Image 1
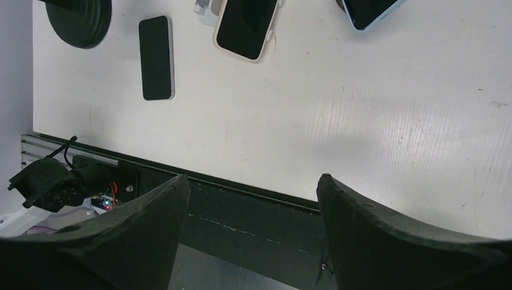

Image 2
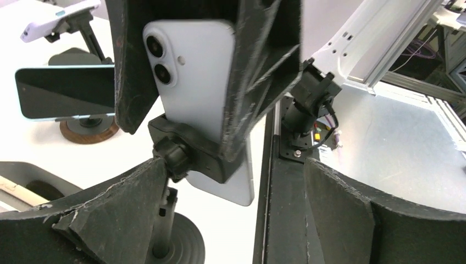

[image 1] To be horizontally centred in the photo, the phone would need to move right.
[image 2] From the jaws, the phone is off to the left as seen in the photo.
